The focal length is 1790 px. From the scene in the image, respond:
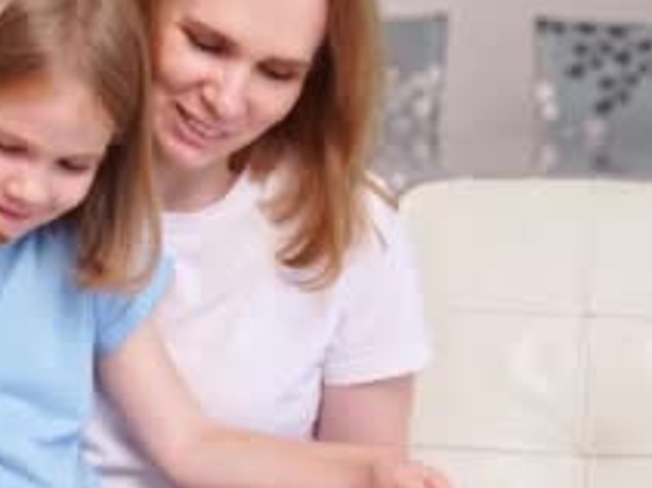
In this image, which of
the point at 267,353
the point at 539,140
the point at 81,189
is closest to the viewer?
the point at 81,189

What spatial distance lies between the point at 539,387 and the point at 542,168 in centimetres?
138

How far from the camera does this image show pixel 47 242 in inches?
53.9

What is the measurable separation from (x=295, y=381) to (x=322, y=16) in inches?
12.5

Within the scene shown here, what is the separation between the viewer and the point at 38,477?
4.32ft

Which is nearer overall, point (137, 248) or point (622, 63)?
point (137, 248)

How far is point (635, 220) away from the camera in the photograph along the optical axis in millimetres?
1794

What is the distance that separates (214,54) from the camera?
1.42 m

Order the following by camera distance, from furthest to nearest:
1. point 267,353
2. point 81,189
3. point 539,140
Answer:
point 539,140
point 267,353
point 81,189

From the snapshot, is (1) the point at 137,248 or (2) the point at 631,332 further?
(2) the point at 631,332

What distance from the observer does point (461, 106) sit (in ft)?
17.7

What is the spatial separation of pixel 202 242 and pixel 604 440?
0.47 meters

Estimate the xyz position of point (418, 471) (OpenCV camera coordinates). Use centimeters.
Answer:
(7, 18, 140)

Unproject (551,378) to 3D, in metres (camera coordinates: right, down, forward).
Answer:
(0.22, 0.13, 1.75)

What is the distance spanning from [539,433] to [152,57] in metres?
0.58

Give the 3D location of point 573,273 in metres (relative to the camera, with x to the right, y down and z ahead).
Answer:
(0.24, 0.03, 1.78)

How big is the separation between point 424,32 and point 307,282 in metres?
2.35

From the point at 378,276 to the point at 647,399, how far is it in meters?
0.34

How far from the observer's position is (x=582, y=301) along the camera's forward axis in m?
1.78

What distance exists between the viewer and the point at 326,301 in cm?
155

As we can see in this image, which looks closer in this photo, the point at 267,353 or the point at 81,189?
the point at 81,189

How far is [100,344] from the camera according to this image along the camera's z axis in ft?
4.60

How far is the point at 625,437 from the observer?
1739mm
